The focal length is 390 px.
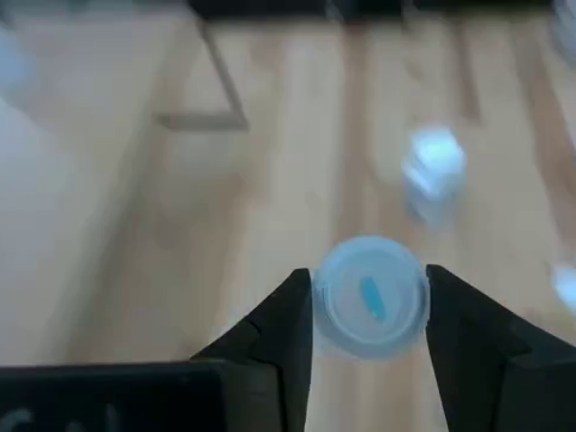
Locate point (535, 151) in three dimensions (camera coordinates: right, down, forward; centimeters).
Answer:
(26.9, -7.0, 39.5)

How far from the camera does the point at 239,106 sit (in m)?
0.510

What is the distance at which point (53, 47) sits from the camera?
375 mm

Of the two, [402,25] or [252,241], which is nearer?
[252,241]

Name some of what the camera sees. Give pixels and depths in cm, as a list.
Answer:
- small bottle (369, 298): 9.8 cm
- bench (115, 215): 45.2 cm
- bottles (435, 168): 31.4 cm

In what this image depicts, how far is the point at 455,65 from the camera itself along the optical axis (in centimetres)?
48.4

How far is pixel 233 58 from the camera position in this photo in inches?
22.27

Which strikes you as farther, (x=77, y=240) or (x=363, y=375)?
(x=77, y=240)

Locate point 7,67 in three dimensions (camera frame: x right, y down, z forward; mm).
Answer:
(-217, -115, 325)

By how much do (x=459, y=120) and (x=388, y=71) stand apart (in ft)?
0.399

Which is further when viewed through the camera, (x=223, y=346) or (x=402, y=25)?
(x=402, y=25)

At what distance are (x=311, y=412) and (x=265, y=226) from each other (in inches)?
7.17

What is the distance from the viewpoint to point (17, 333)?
1.297 feet

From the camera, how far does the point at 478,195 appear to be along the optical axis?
1.249 ft

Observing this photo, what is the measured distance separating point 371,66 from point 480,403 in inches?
19.93

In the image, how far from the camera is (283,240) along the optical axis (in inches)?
15.55

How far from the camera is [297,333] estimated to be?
78 millimetres

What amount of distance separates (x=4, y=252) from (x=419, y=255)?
39.5cm
